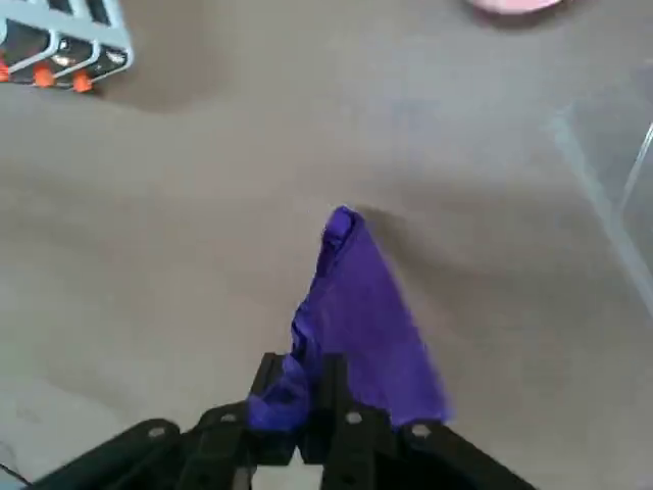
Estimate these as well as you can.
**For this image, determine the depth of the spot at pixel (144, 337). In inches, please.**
roughly 24.2 in

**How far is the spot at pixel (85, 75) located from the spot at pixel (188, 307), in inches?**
roughly 12.9 in

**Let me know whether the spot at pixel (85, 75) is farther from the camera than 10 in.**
yes

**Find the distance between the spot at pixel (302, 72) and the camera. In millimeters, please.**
roughly 431 mm

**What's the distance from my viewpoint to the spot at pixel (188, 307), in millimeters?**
roughly 571 mm

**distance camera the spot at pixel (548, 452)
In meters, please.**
roughly 0.458 m

